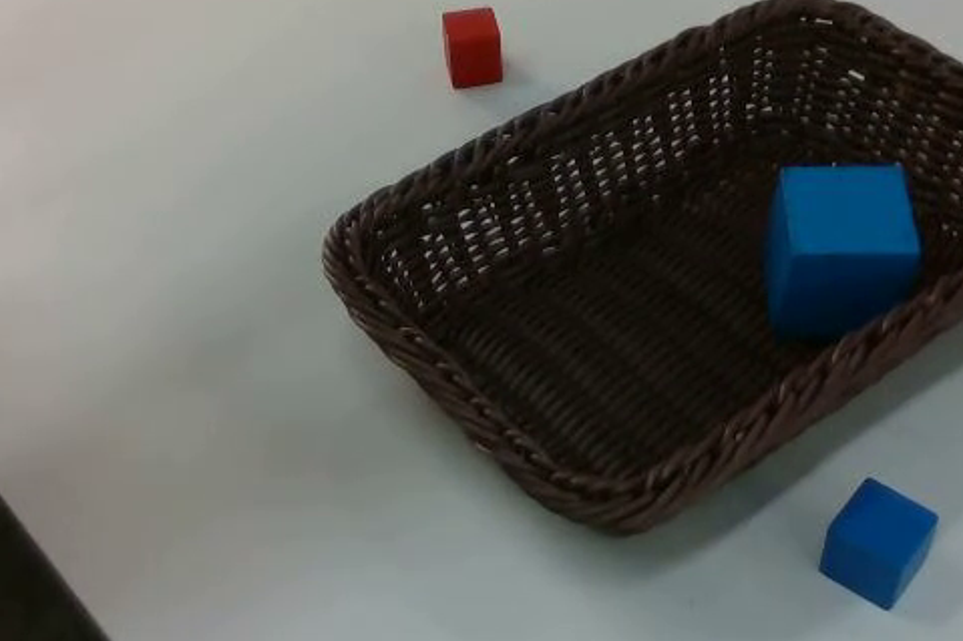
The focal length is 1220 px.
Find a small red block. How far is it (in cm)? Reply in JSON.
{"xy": [473, 45], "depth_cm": 66.2}
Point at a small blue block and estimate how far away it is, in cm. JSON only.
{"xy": [875, 543], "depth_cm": 43.5}
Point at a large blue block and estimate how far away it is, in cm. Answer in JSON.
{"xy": [839, 244], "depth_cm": 48.5}
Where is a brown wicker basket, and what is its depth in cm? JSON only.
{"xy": [453, 398], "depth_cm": 43.8}
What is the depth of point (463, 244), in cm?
53.3
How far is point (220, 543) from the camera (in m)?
0.485
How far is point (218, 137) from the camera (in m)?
0.662
